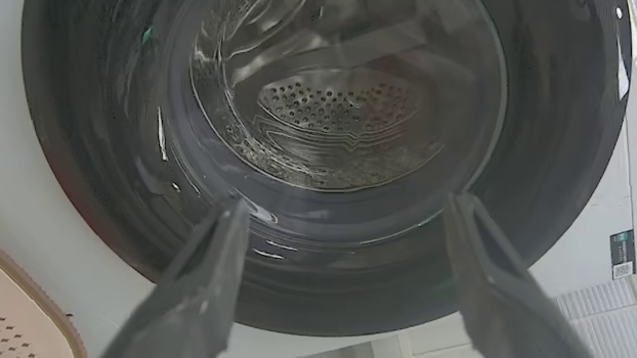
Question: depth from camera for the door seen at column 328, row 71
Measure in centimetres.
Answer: ~49.2 centimetres

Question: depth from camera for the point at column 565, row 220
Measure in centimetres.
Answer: ~45.2 centimetres

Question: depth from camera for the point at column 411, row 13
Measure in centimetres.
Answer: ~44.2 centimetres

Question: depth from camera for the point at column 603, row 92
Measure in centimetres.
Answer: ~39.4 centimetres

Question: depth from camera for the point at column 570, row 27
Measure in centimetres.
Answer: ~37.6 centimetres

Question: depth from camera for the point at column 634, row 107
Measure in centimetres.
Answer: ~44.2 centimetres

